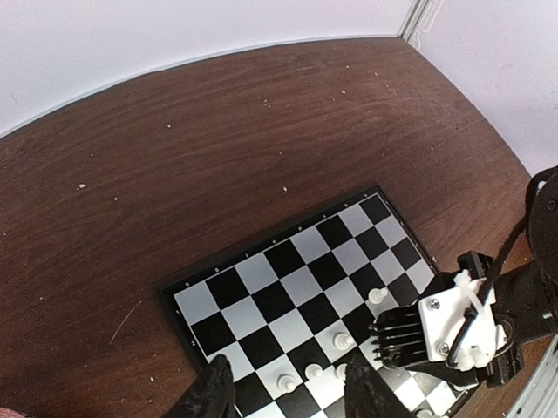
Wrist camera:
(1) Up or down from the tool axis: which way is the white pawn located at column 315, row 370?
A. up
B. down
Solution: B
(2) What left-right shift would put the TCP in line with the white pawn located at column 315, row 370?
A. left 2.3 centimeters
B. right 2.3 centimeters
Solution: B
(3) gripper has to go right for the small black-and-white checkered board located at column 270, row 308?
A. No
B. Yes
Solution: A
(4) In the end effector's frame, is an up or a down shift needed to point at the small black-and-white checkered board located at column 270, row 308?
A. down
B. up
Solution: A
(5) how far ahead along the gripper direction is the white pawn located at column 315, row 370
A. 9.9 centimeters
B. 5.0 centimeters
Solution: A
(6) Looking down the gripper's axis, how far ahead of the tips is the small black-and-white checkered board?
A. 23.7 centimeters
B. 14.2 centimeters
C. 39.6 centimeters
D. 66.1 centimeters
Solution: B
